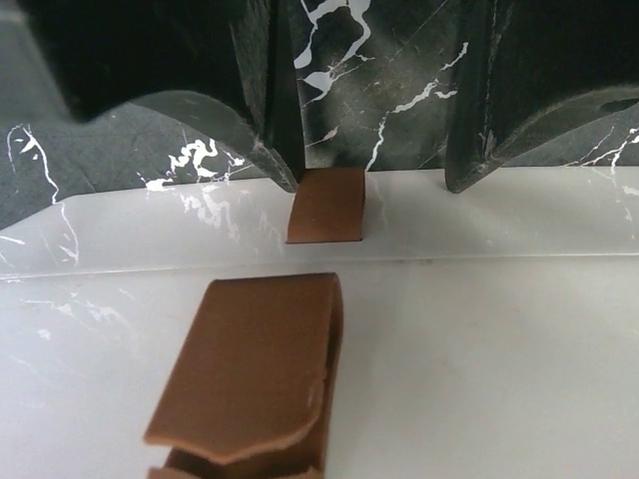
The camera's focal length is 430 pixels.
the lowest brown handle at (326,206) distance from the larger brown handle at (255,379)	2.8in
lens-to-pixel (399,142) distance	6.4in
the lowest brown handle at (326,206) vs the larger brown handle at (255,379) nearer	the larger brown handle
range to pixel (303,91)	6.3in
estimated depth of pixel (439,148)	6.4in
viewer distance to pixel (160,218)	5.9in
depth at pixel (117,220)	6.0in
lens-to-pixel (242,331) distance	2.7in
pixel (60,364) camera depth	3.4in
